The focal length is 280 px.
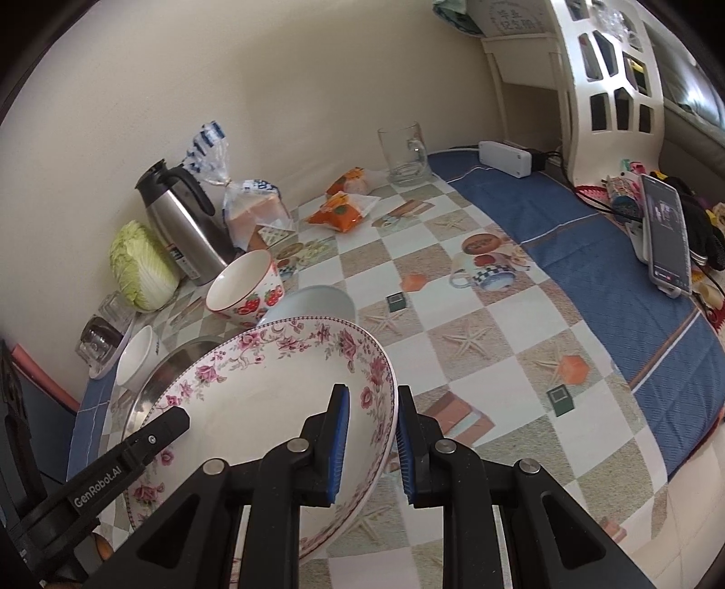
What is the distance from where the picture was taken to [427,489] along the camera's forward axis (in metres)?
0.06

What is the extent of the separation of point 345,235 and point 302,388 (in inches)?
12.56

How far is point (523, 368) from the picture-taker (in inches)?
8.43

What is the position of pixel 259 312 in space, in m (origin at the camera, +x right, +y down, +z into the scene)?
(-0.138, -0.009, 0.340)

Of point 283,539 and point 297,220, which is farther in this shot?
point 297,220

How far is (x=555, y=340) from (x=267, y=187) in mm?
516

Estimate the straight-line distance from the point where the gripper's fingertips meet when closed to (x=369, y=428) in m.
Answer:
0.02

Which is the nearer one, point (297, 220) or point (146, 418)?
point (146, 418)

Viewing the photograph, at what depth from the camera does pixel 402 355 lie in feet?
0.87

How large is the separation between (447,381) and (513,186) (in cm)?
36.7

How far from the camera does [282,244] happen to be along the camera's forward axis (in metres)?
0.49

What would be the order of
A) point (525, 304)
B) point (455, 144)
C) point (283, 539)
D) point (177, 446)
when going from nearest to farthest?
point (283, 539) → point (177, 446) → point (525, 304) → point (455, 144)

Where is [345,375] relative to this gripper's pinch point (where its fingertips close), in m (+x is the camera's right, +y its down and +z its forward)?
(-0.014, -0.003, 0.034)

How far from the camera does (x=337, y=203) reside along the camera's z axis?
43.3cm

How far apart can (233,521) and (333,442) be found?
40 mm

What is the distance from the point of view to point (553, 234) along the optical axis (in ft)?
0.97

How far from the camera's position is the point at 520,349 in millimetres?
226

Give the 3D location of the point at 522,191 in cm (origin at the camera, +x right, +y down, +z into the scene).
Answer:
(25.5, -21.2, 37.3)

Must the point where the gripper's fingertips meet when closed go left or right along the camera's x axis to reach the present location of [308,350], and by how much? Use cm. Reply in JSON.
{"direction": "left", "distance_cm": 4.2}

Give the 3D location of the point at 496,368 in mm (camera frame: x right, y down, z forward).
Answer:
(113, 43, 223)

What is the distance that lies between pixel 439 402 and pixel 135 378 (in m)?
0.43

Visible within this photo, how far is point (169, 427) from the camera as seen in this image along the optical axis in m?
0.14

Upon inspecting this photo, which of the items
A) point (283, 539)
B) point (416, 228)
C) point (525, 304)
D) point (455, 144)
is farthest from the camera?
point (455, 144)

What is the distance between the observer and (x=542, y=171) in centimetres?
40.3

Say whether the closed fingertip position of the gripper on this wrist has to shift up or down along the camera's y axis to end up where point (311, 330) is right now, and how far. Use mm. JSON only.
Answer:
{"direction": "up", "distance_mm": 29}

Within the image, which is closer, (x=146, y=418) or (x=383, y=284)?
(x=146, y=418)

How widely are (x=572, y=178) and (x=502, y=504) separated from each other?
51.2cm
